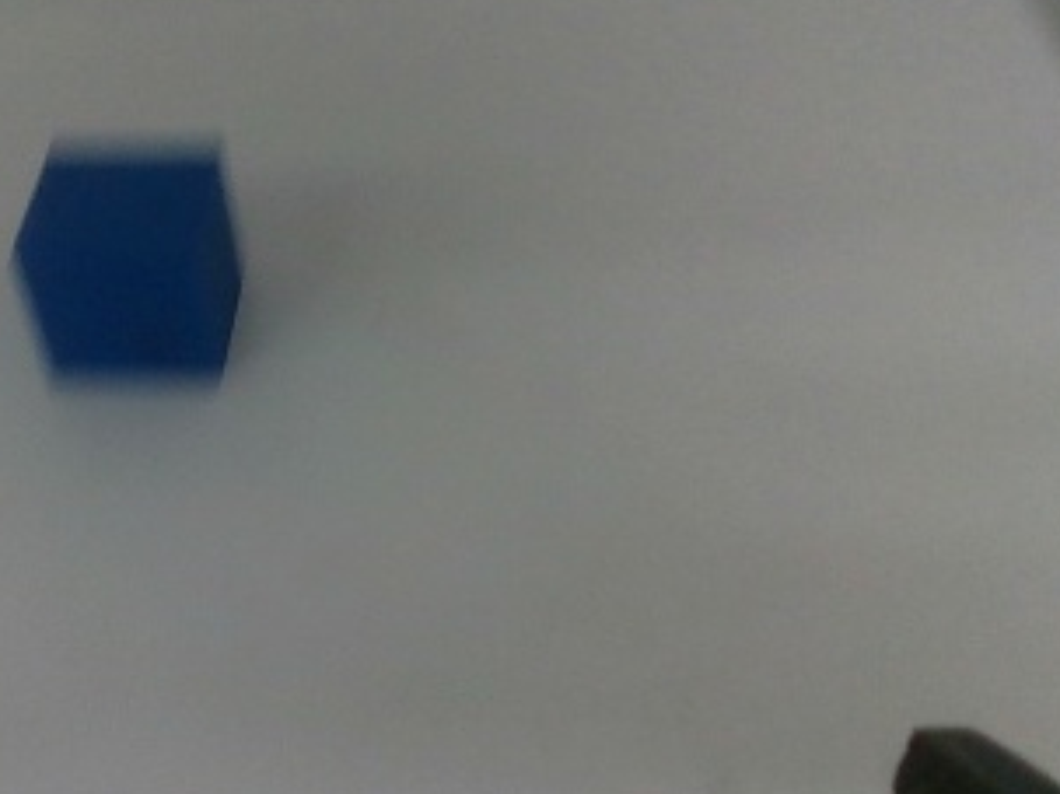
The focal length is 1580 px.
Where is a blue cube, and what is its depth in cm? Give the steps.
Pixel: (127, 257)
Opposite edges: (127, 152), (127, 376)
Span in the image = 376 - 152 = 224 px
Real span ≈ 6.2 cm
Distance from the camera = focal length · real span / span in the image = 1580 · 6.2 / 224 = 43.7 cm
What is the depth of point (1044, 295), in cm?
43.0
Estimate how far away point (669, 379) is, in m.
0.424
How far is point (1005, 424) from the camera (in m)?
0.402
